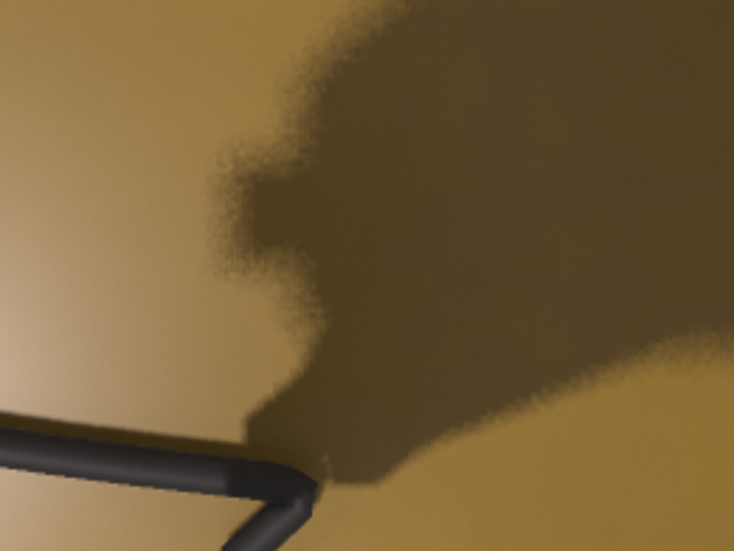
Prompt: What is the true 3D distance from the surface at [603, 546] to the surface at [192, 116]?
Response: 0.108m

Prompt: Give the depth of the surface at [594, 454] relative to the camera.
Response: 0.198m

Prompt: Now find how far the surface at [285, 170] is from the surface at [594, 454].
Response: 0.076m

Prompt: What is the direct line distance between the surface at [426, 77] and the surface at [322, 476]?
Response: 0.073m

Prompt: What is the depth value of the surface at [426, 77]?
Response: 0.181m

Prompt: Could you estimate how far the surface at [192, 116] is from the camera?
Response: 0.178m

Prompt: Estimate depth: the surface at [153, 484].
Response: 0.184m

